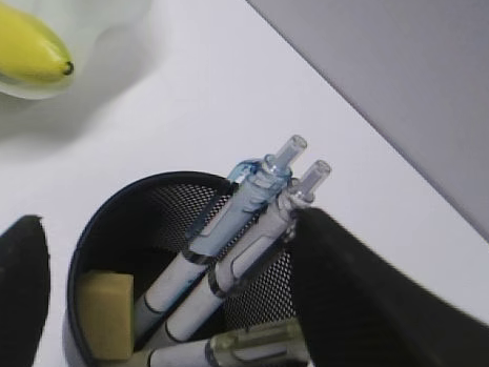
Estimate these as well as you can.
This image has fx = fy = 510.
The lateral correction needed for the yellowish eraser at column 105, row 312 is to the left.
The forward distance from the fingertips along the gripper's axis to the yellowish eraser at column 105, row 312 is 5 centimetres.
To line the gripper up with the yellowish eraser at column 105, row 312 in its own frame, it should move 2 centimetres to the left and 6 centimetres down.
